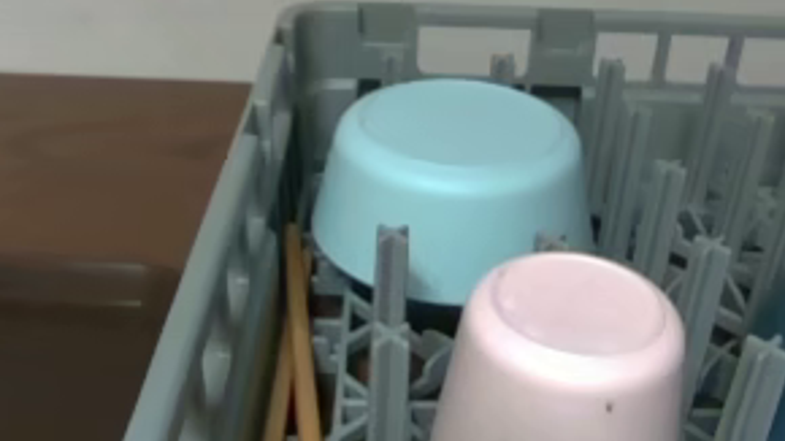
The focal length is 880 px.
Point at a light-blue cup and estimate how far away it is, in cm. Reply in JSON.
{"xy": [450, 169], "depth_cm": 31.8}
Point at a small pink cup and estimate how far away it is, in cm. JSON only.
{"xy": [567, 366], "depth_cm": 20.8}
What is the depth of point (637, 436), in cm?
21.2
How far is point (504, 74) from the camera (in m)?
0.462
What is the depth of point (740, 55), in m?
0.466
